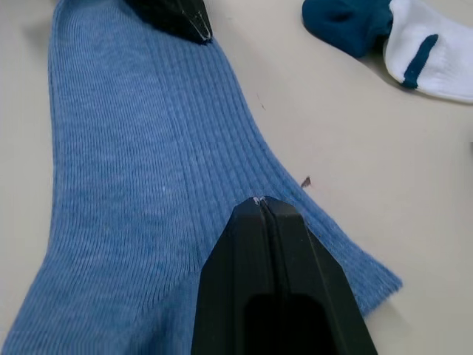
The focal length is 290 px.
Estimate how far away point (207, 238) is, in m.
0.094
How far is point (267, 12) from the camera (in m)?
0.188
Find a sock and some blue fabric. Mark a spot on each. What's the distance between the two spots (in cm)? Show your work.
Sock: pixel (429, 48), depth ≈ 16.6 cm
Blue fabric: pixel (350, 25), depth ≈ 17.8 cm
Offset across the image ≈ 4.6 cm
Depth offset = 17.8 - 16.6 = 1.2 cm
Distance = √(offset across the image² + depth offset²) = √(4.6² + 1.2²) = 4.8 cm
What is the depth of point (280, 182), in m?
0.108
